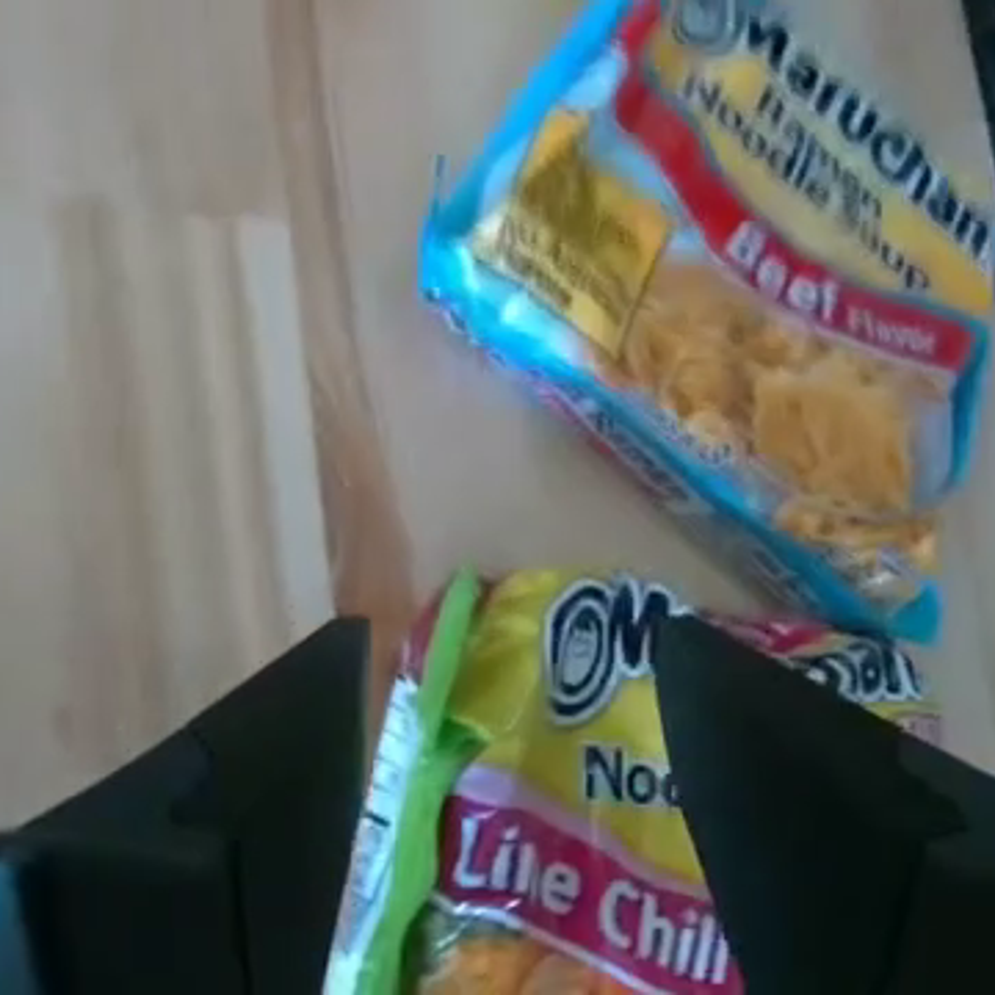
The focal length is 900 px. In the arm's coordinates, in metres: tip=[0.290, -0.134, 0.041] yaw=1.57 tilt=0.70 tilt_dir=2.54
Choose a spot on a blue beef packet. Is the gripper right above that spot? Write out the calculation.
Blue beef packet: at (717, 305)
Going straight down, the gripper lands at: (445, 668)
Offset right in the picture: about 0.055 m
Offset up in the picture: about 0.066 m
Picture right, in the arm's axes = (cos(yaw), sin(yaw)) = (cos(1.57), sin(1.57)) = (0.001, 1.000)
Picture up, in the arm's axes = (-sin(yaw), cos(yaw)) = (-1.000, 0.001)
Move = offset right * picture right + offset up * picture up = 0.055 * (0.001, 1.000) + 0.066 * (-1.000, 0.001) = (-0.066, 0.055) m
Goal = tip + move = (0.290, -0.134) + (-0.066, 0.055) = (0.224, -0.079) m
Distance to move = sqrt((-0.066)^2 + 0.055^2) = 0.086 m
Lined up (within 0.02 m)? 0.086 >= 0.02, so no
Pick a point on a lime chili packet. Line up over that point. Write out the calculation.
Lime chili packet: at (579, 827)
Going straight down, the gripper lands at: (445, 668)
Offset right in the picture: about 0.022 m
Offset up in the picture: about -0.024 m
Picture right, in the arm's axes = (cos(yaw), sin(yaw)) = (cos(1.57), sin(1.57)) = (0.001, 1.000)
Picture up, in the arm's axes = (-sin(yaw), cos(yaw)) = (-1.000, 0.001)
Move = offset right * picture right + offset up * picture up = 0.022 * (0.001, 1.000) + (-0.024) * (-1.000, 0.001) = (0.024, 0.022) m
Goal = tip + move = (0.290, -0.134) + (0.024, 0.022) = (0.314, -0.112) m
Distance to move = sqrt(0.024^2 + 0.022^2) = 0.033 m
Lined up already (within 0.02 m)? 0.033 >= 0.02, so no
